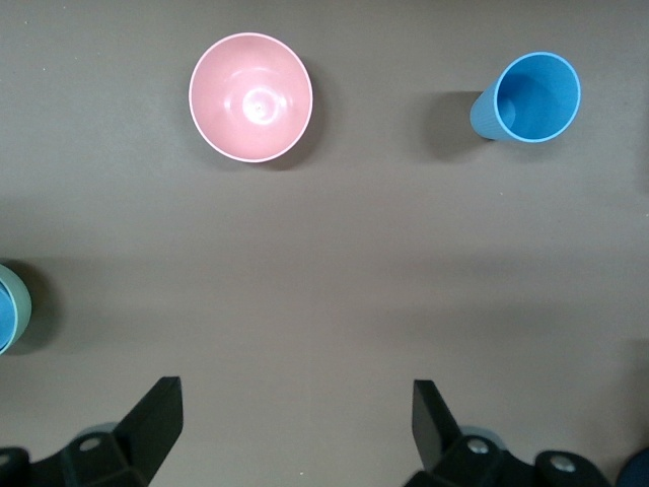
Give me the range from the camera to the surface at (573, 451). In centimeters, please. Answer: Somewhere near 54.6 cm.
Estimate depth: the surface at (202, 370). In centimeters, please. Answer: It's about 53.1 cm away.
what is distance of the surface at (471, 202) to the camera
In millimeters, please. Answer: About 492 mm.
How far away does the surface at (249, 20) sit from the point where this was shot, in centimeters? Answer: Around 46.1 cm.
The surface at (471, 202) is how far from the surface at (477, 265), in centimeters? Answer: About 8.2 cm, straight-line.
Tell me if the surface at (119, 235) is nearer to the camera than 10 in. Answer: no
